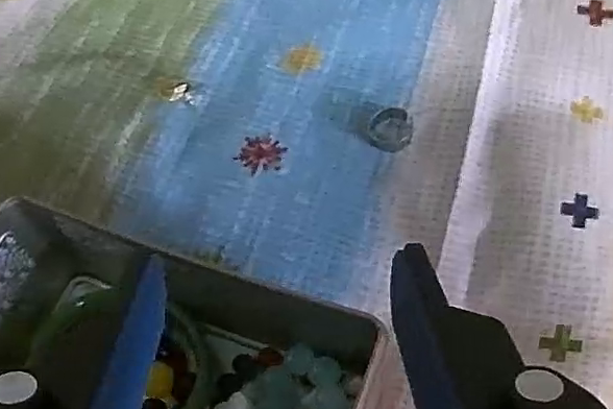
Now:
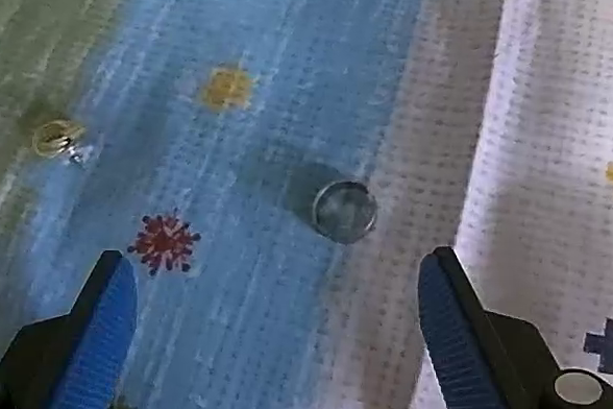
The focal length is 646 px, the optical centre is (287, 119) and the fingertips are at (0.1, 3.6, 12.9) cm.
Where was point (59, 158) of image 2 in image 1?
[178, 101]
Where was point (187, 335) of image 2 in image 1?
[278, 213]
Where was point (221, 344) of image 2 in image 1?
[304, 218]
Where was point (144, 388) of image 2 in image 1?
[246, 251]
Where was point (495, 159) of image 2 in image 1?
[491, 98]
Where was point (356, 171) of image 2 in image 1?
[397, 106]
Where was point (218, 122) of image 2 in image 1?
[297, 80]
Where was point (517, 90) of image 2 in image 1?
[506, 57]
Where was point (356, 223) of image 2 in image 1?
[398, 139]
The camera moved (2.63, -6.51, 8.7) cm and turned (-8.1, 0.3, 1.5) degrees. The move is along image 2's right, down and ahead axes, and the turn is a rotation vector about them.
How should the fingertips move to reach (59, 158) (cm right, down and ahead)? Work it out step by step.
In image 1: (178, 101)
Lens distortion: small
Without the rotation = (178, 101) rotated by (8.1, -0.3, -1.5) degrees = (171, 12)
Disparity in y = 12 − 158 = -146 px
Pixels from centre = 12 − 119 = -107 px
Depth = (focal length × move down − pixels from centre × move ahead) ÷ disparity = (646 × (-6.51) − (-107) × 8.7) ÷ (-146) = (-4205.46 − (-930.9)) ÷ (-146) = -3274.56 ÷ (-146) = 22.4 cm
Right of the camera ≈ -8.3 cm
Down from the camera ≈ 1.4 cm
Offset = (right, down, depth) − fingertips = (-8.3, 1.4, 22.4) − (0.1, 3.6, 12.9) = (-8.4, -2.2, 9.5) cm
If I closed now, would that point be between the fingertips? no
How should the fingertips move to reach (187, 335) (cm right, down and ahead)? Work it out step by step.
In image 1: (278, 213)
Lens distortion: small
Without the rotation = (278, 213) rotated by (8.1, -0.3, -1.5) degrees = (276, 121)
Disparity in y = 121 − 335 = -214 px
Pixels from centre = 121 − 119 = 2 px
Depth = (focal length × move down − pixels from centre × move ahead) ÷ disparity = (646 × (-6.51) − 2 × 8.7) ÷ (-214) = (-4205.46 − 17.4) ÷ (-214) = -4222.86 ÷ (-214) = 19.7 cm
Right of the camera ≈ -3.2 cm
Down from the camera ≈ 7.0 cm
Offset = (right, down, depth) − fingertips = (-3.2, 7.0, 19.7) − (0.1, 3.6, 12.9) = (-3.3, 3.4, 6.8) cm
If I closed now, would that point be between the fingertips? no
